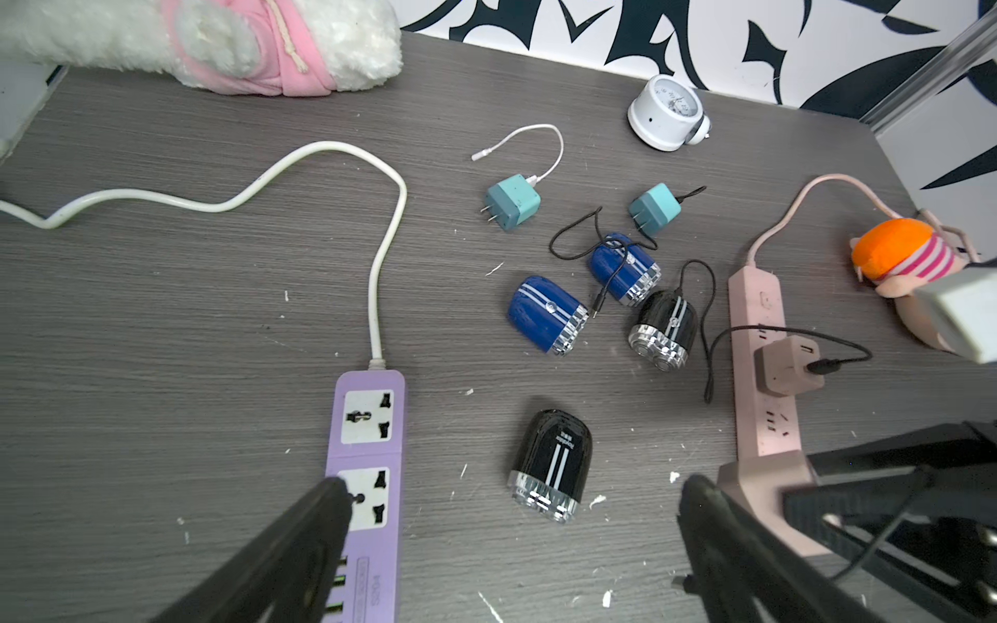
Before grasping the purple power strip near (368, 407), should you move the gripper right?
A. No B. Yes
A
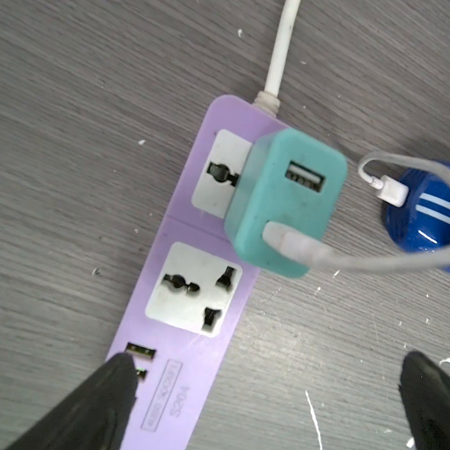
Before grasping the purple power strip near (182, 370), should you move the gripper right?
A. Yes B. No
B
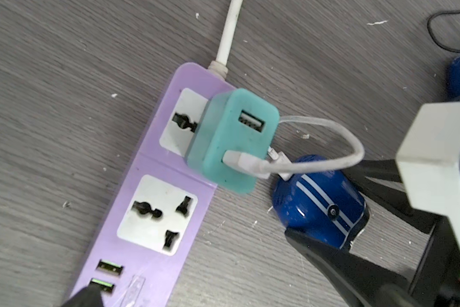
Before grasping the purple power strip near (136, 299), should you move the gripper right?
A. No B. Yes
A
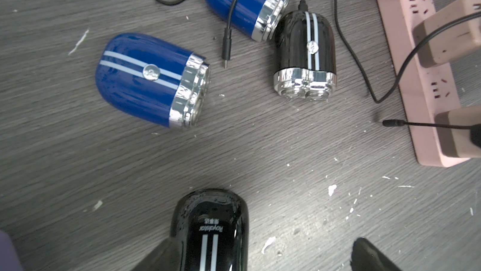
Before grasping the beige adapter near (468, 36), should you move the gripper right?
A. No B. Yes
B
